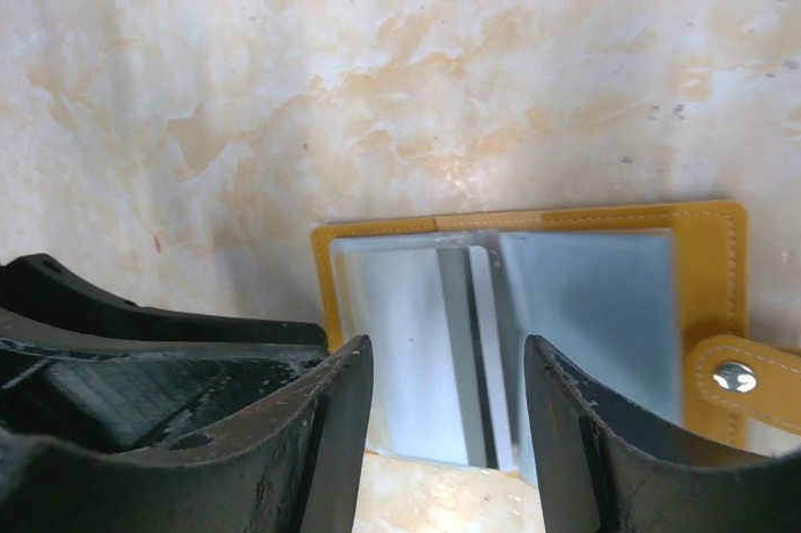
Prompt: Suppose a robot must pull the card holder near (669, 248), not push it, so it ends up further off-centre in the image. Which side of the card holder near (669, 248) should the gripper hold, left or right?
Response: right

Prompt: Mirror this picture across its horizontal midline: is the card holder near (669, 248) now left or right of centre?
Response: right

